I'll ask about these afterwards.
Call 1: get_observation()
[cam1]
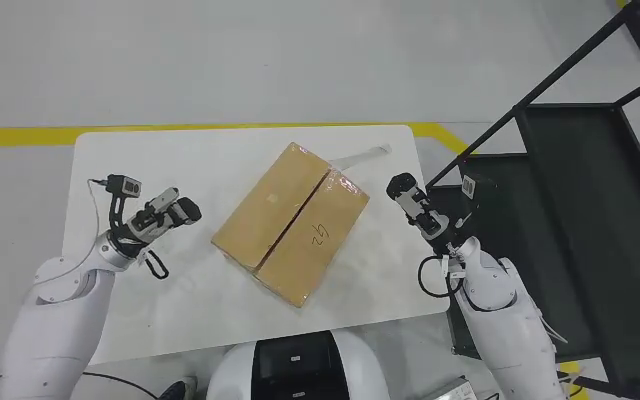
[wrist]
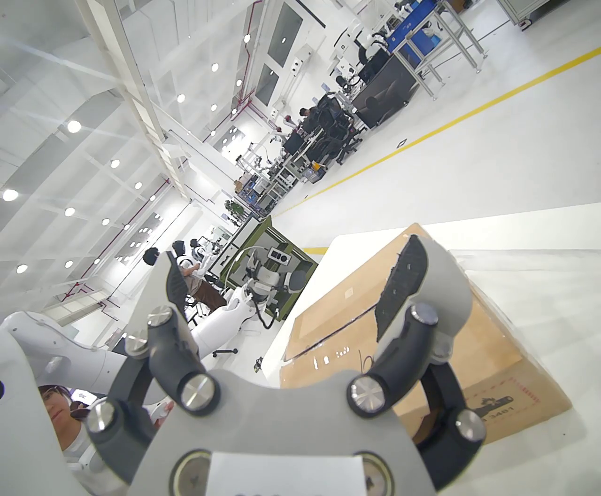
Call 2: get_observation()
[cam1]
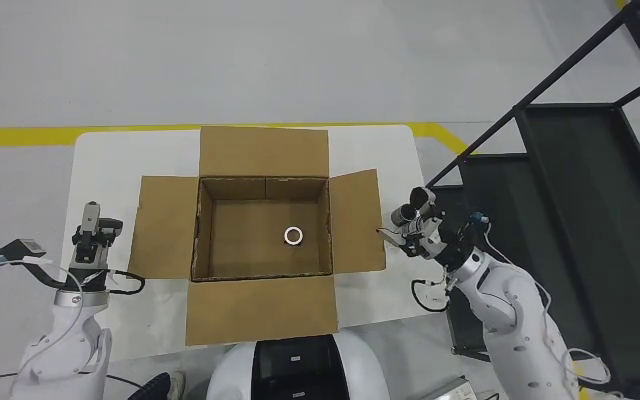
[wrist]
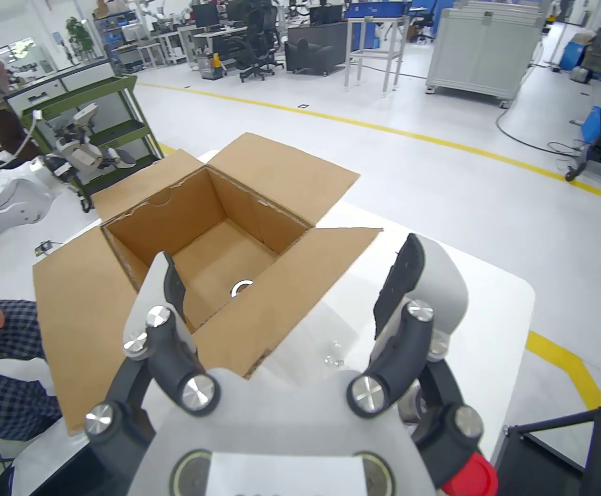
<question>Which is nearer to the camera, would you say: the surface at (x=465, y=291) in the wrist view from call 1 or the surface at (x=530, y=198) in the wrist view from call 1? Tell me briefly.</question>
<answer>The surface at (x=465, y=291) in the wrist view from call 1 is closer to the camera.</answer>
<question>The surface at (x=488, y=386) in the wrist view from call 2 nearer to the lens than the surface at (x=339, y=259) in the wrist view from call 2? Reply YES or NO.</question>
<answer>NO.</answer>
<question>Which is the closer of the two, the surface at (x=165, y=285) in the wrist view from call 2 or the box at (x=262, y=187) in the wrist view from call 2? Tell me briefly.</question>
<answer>The surface at (x=165, y=285) in the wrist view from call 2 is the nearer one.</answer>
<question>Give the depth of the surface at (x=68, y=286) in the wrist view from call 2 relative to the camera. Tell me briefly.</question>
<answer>The camera is 1.0 feet from the surface at (x=68, y=286) in the wrist view from call 2.</answer>
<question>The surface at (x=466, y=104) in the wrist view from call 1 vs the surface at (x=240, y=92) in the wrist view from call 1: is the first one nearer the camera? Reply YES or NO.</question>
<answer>YES.</answer>
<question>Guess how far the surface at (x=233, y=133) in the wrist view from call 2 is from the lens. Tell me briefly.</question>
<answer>Maybe 7.9 feet.</answer>
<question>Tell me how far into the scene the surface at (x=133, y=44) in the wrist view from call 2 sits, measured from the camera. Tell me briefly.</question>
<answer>13.4 feet, roughly.</answer>
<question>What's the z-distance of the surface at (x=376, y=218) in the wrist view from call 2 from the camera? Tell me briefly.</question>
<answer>About 1.8 feet from the camera.</answer>
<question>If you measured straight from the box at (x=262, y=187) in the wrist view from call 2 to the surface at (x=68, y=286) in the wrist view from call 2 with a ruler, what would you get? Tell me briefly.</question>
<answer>The distance is about 1.1 feet.</answer>
